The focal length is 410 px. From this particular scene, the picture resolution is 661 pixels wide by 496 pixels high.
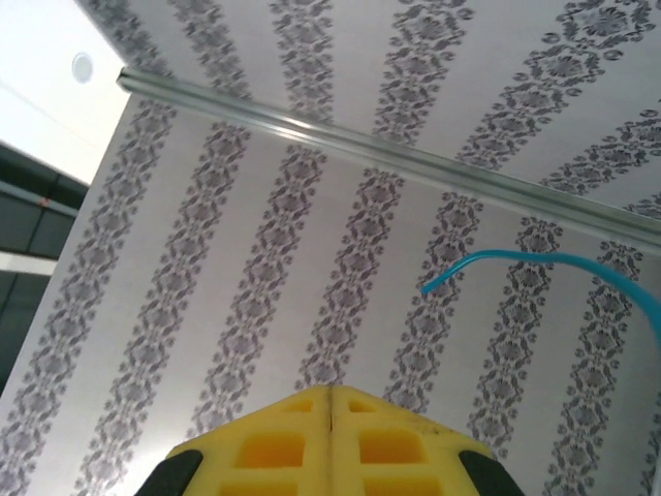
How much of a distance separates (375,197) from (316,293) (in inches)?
7.23

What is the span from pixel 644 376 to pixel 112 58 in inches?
95.95

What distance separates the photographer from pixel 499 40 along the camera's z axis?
383 mm

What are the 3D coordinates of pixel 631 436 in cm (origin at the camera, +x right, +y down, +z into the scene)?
(45.5, 27.8, 60.8)

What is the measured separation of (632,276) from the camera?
645 mm

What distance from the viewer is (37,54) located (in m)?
1.72

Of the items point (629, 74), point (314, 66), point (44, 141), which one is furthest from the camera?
point (44, 141)

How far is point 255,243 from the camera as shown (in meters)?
0.66

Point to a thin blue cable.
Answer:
(537, 255)

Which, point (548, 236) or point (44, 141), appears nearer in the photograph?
point (548, 236)

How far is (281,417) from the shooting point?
0.07 metres

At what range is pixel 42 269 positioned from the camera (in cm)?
215.4

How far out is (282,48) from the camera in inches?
19.66

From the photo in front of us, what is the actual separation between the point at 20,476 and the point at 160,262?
38.0 cm

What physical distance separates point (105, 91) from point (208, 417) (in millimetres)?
2069

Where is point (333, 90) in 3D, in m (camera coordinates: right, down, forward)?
(0.003, -0.222, 0.557)

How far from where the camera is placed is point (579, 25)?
1.113 ft

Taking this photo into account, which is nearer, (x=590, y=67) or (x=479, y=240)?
(x=590, y=67)
